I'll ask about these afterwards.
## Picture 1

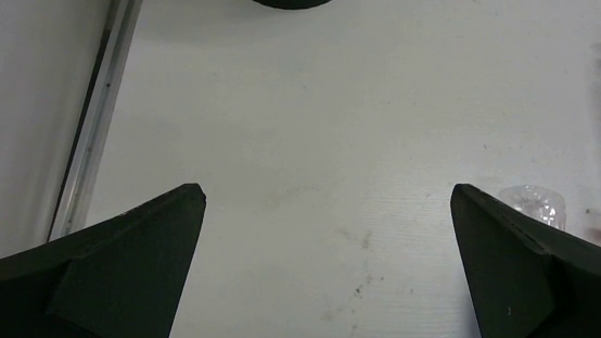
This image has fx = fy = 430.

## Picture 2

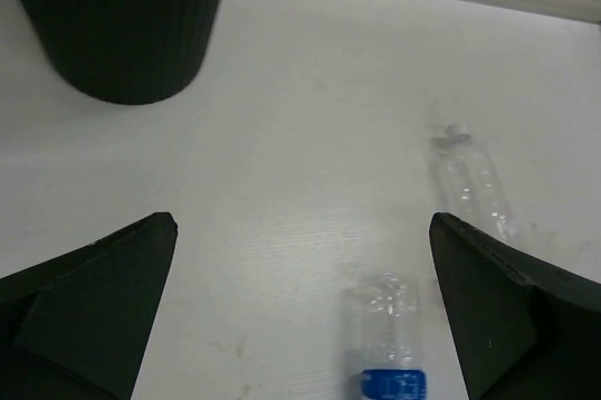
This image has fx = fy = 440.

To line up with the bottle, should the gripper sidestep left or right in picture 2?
Right
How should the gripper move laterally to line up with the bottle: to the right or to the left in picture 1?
Right
